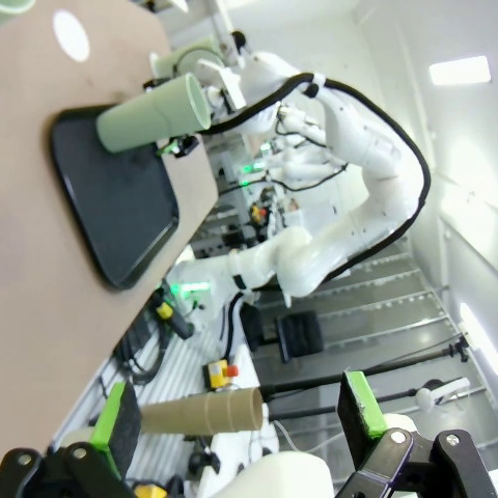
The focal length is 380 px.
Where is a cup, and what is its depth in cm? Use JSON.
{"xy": [174, 109], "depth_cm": 49.7}
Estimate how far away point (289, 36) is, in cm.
445.0
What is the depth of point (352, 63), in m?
4.480
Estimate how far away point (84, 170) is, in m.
0.496
